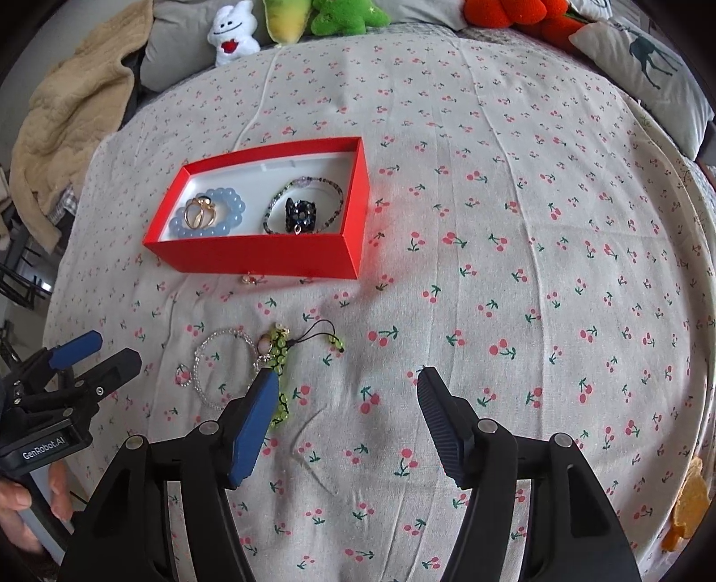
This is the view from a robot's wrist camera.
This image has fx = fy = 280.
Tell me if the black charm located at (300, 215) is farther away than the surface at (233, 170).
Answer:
nope
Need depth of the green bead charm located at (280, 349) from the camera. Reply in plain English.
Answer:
It's about 7 inches away.
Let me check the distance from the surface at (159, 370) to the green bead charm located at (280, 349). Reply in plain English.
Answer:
Approximately 5 inches.
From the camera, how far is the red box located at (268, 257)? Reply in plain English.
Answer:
The depth is 7 inches.
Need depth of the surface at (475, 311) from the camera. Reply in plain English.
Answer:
About 7 inches.
